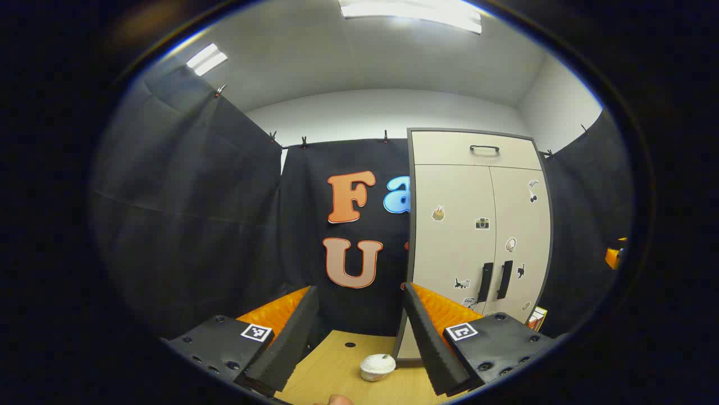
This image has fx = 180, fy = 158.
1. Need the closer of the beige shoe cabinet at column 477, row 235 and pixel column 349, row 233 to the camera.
That's the beige shoe cabinet at column 477, row 235.
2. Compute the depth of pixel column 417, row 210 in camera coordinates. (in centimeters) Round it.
The camera is 50 cm from pixel column 417, row 210.
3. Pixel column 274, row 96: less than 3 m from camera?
Yes.
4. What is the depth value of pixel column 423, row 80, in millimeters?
I'd say 1630 mm.
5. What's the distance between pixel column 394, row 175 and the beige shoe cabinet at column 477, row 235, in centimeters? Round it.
Approximately 71 cm.
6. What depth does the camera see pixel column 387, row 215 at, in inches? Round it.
Roughly 40 in.
